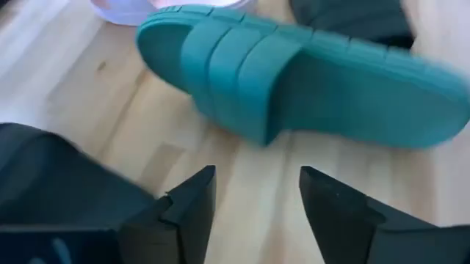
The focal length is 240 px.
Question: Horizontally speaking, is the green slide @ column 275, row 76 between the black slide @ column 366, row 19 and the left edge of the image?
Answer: yes

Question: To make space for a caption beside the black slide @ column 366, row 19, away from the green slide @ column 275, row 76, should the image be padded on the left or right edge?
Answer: right

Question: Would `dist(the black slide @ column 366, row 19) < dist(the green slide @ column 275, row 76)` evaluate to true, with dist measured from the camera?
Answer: no

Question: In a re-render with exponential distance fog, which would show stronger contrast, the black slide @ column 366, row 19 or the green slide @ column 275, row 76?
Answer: the green slide

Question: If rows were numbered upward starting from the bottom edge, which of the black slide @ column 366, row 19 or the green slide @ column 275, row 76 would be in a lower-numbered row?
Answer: the green slide

